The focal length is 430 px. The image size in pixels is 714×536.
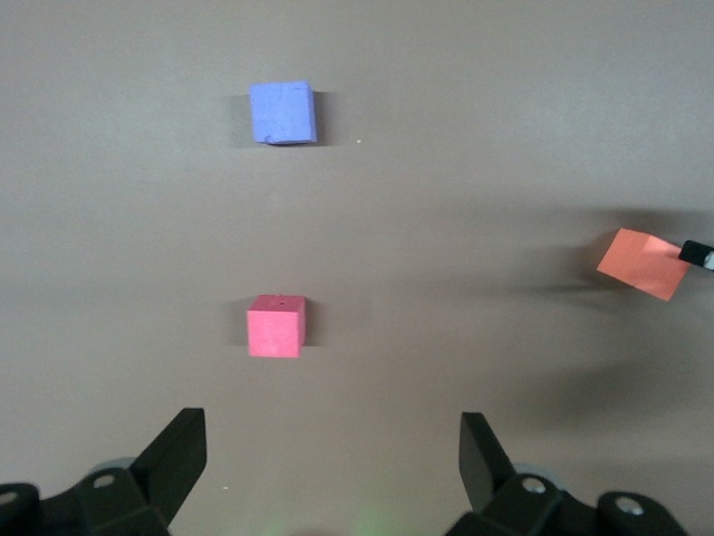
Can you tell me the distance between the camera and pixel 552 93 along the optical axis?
1.643 ft

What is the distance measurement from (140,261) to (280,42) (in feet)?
1.053

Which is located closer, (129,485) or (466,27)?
(129,485)

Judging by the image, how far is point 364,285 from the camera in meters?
0.561

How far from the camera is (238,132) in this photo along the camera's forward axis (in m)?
0.514

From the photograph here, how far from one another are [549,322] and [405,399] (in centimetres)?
22.0

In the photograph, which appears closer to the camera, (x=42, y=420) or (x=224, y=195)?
(x=224, y=195)

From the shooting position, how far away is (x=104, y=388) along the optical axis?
0.603 meters

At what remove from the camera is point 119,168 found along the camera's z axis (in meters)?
0.525

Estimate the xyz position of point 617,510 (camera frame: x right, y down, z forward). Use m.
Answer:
(0.056, 0.052, 0.094)

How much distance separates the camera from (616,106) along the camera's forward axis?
1.654 feet

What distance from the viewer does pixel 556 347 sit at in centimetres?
58.2

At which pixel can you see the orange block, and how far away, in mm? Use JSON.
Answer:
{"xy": [646, 265], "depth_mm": 493}

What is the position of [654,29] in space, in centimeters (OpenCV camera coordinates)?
(33.1, -27.4, 48.4)

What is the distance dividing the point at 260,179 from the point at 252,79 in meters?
0.113

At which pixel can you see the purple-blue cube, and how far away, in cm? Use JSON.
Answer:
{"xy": [281, 112], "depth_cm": 45.3}

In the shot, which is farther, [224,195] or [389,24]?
[224,195]

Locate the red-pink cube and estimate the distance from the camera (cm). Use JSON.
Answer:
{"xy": [276, 326], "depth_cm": 51.6}

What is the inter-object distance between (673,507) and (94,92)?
974mm

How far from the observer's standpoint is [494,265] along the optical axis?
0.553m
